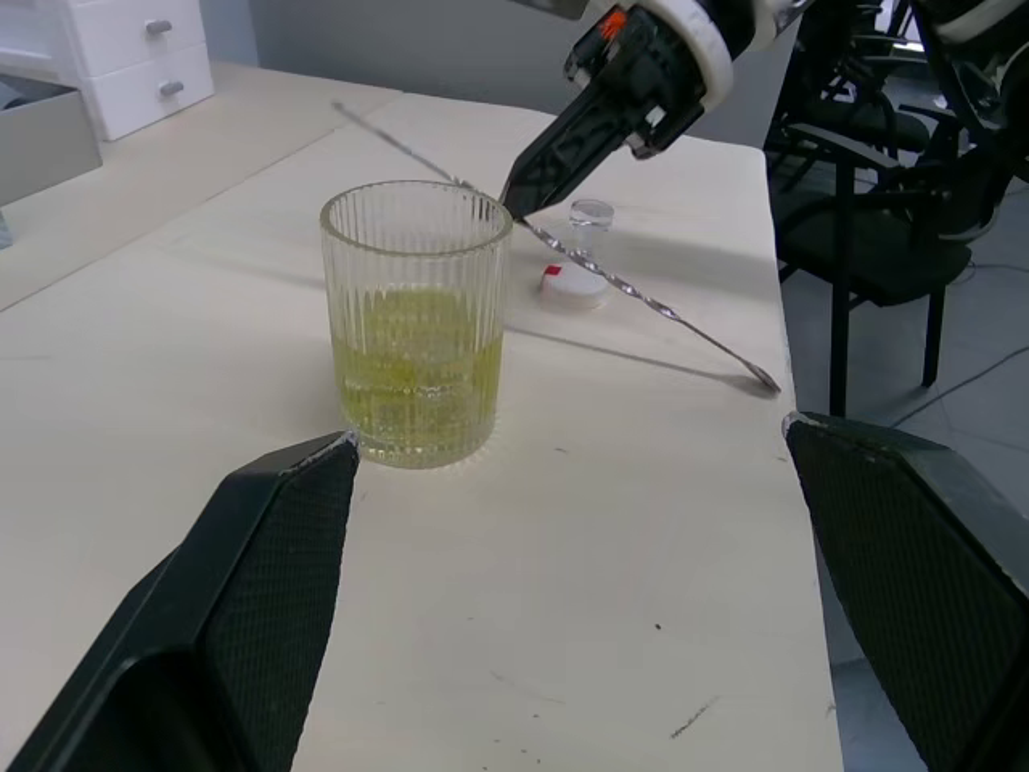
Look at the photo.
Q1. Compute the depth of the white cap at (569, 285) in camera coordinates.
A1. 377 mm

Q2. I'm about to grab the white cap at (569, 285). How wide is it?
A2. 39 mm

